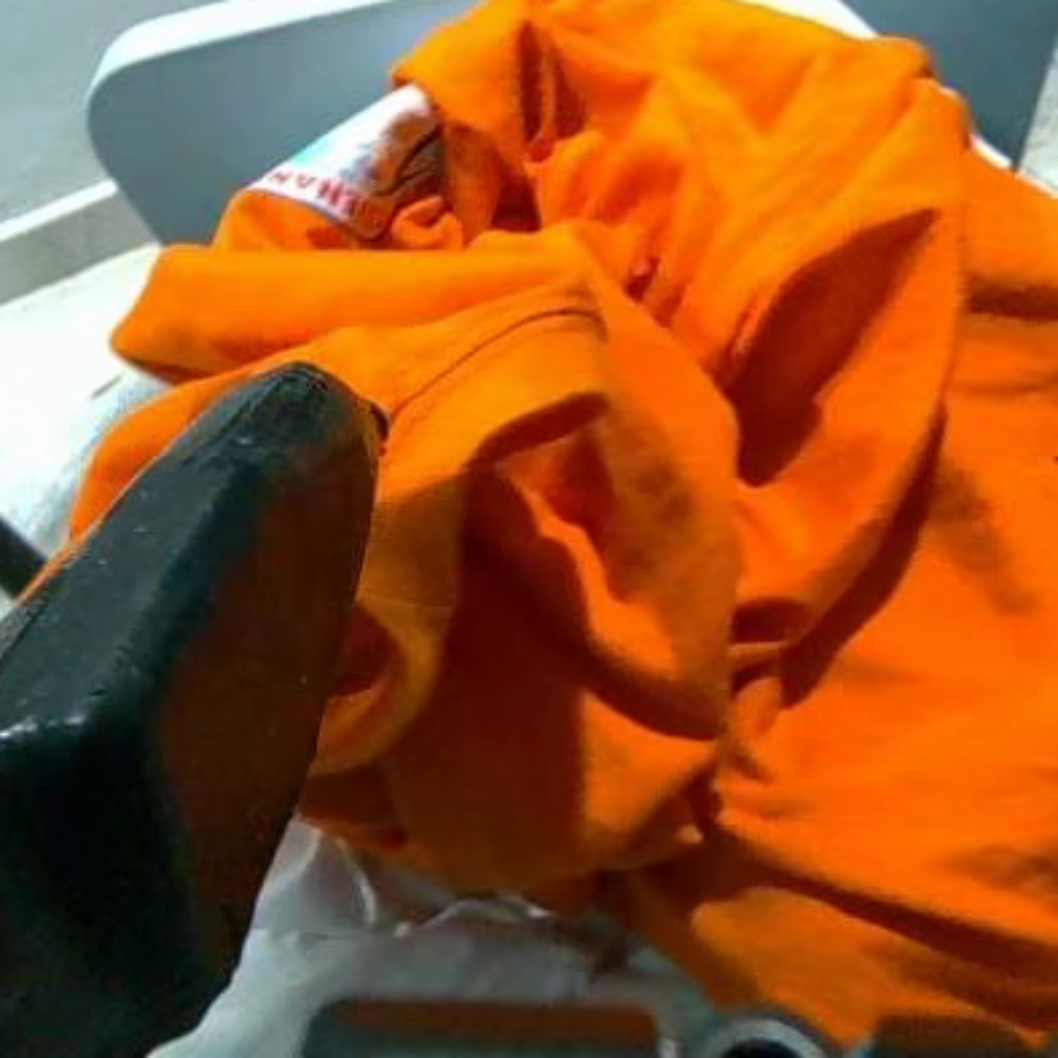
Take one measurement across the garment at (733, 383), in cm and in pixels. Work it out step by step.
Real span ≈ 22.4 cm
Edge pixels: (601, 912), (823, 26)
Span in the image = √((823 - 601)² + (912 - 26)²) = 913 px
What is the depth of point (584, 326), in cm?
16.1
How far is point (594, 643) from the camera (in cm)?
20.1
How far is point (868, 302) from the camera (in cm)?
23.3
